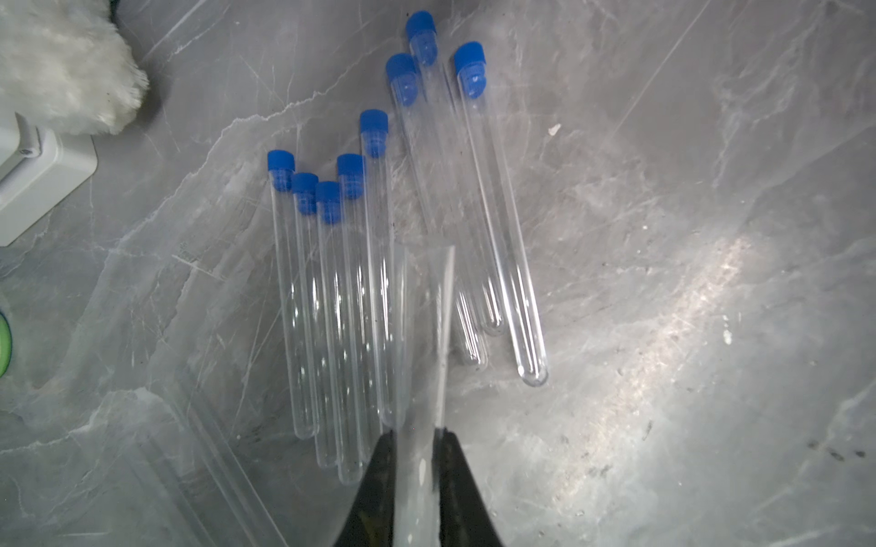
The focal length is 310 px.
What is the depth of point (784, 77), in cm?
12.7
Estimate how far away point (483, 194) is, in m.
0.16
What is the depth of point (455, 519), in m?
0.06
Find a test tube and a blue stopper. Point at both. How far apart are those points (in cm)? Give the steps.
Test tube: at (509, 251), depth ≈ 15.6 cm
Blue stopper: at (470, 59), depth ≈ 15.1 cm
Gap in the image plane ≈ 9.1 cm
Depth gap = 15.6 − 15.1 = 0.5 cm
Distance = √(gap in the image plane² + depth gap²) = √(9.1² + 0.5²) = 9.1 cm
